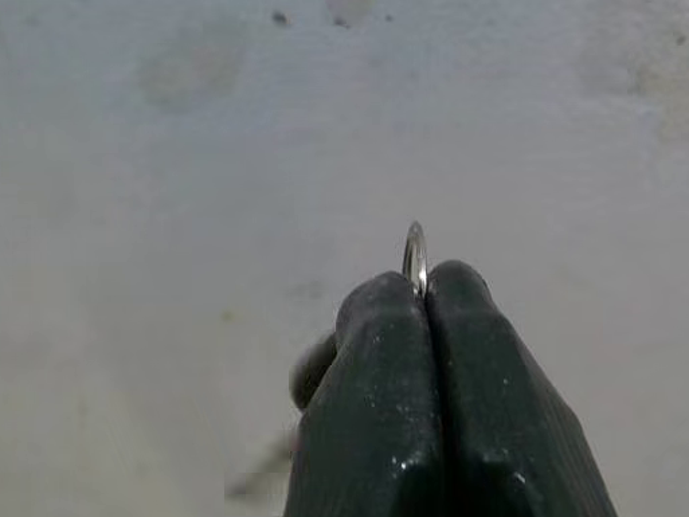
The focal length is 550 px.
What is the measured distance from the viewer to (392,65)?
326mm

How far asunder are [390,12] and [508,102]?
8.7 cm

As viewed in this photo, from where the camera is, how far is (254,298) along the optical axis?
0.425 meters

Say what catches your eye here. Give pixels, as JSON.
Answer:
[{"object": "thin metal key ring", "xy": [412, 255]}]

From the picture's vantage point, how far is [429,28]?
313 millimetres

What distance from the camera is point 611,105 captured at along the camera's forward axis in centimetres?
30.7

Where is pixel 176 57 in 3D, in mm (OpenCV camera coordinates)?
(-107, -129, 354)

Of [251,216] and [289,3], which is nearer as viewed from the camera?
[289,3]

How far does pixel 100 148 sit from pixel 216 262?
0.374ft

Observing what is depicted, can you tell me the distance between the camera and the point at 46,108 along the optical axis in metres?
0.390

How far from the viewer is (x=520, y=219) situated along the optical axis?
347 millimetres

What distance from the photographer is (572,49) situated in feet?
0.983

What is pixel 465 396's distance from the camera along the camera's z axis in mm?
62

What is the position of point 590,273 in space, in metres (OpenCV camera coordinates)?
(0.165, 0.010, 0.353)

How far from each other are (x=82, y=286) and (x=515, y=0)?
0.389 m

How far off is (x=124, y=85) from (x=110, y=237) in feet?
0.393

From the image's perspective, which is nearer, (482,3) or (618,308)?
(482,3)
